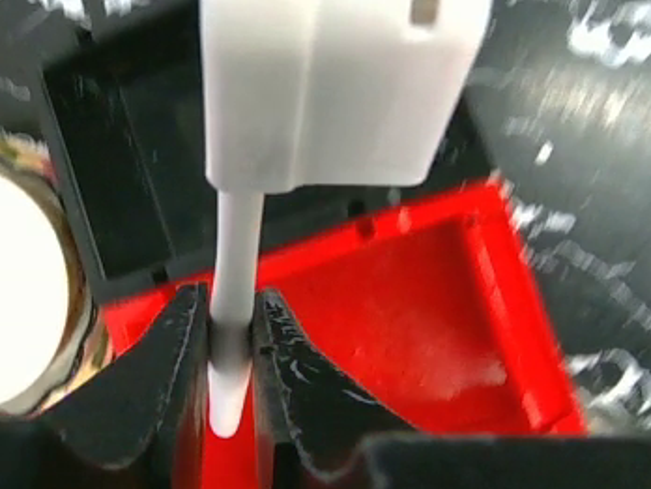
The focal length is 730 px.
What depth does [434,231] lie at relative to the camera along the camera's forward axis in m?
0.35

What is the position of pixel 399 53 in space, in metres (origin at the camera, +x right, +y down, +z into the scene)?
(0.008, -0.020, 0.077)

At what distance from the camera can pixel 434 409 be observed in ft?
1.21

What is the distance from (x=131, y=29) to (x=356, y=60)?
259 mm

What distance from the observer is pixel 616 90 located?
1.136ft

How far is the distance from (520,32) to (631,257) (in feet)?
0.38

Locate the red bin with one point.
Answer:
(423, 319)

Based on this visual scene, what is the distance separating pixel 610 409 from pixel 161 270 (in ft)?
0.71

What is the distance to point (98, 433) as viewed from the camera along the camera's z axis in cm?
7.5

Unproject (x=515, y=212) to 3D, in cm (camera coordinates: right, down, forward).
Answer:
(8.9, -1.6, 35.9)

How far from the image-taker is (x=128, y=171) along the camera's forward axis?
0.37 meters

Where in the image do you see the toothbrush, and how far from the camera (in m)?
(339,38), 0.075 m

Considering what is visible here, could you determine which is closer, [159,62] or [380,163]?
[380,163]

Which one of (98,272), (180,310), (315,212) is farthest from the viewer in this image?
(98,272)

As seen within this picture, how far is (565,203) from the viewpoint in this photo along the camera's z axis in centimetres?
35.4

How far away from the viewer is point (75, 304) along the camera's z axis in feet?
1.09

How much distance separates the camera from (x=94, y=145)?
339 mm

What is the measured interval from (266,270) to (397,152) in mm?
217

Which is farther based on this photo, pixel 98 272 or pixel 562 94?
pixel 562 94
